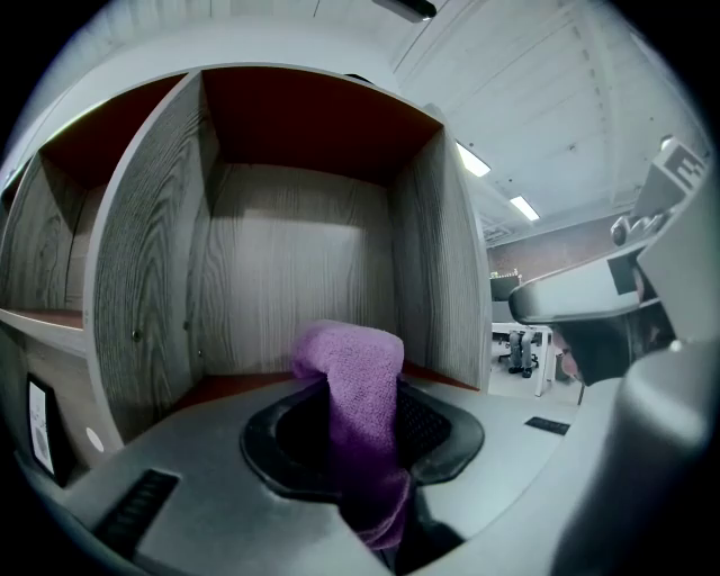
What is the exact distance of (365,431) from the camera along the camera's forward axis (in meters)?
0.069

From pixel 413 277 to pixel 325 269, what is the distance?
109 millimetres

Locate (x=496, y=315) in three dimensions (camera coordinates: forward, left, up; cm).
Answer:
(170.8, -165.3, -33.8)

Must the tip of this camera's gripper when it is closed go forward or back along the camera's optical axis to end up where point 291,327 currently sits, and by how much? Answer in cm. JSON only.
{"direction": "forward", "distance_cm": 7.7}

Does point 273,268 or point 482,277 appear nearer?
point 482,277

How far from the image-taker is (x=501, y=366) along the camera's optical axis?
6.766ft

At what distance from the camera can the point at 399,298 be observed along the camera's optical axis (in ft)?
0.754

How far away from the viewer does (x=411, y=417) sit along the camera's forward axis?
0.067m

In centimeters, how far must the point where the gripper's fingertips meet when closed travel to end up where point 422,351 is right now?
10.1

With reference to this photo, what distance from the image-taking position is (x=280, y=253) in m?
0.188

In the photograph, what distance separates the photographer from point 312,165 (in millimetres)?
203

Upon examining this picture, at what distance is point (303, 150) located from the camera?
17.3 cm

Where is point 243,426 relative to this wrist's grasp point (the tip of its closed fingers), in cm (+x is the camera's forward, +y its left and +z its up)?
(-7.2, 4.5, 0.9)

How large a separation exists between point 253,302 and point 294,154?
192mm

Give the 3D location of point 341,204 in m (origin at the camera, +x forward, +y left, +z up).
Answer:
(0.224, 0.026, 0.118)

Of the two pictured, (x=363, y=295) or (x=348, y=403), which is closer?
(x=348, y=403)

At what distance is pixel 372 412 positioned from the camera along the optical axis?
71 millimetres

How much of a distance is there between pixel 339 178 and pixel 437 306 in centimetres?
22.2

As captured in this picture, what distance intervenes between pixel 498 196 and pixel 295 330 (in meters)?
3.592

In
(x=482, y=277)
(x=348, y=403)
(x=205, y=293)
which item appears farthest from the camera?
(x=205, y=293)

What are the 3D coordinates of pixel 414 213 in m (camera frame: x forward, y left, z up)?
(0.197, -0.069, 0.094)

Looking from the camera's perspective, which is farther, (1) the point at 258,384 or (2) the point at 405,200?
(2) the point at 405,200

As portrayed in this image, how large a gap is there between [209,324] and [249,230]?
0.118 m

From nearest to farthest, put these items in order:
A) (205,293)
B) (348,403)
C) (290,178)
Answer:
(348,403), (205,293), (290,178)

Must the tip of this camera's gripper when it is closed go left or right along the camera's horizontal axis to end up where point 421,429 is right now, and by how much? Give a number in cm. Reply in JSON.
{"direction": "right", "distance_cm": 1.9}

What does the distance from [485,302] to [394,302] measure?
0.132m

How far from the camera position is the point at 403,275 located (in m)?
0.223
